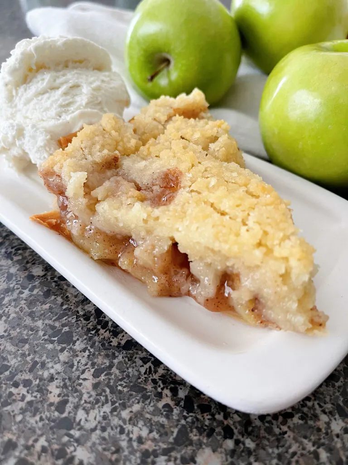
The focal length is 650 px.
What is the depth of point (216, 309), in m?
0.233
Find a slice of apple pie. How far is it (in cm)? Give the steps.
Position in the image: (185, 215)
Endpoints: (69, 138), (326, 317)
Apparent span = sqrt((326 - 69)^2 + (317 - 138)^2) = 313 px
Actual span ≈ 11.5 cm
Depth = focal length * actual span / apparent span = 650 * 11.5 / 313 = 23.9 cm
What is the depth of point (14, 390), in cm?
22.4
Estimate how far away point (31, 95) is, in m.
0.287
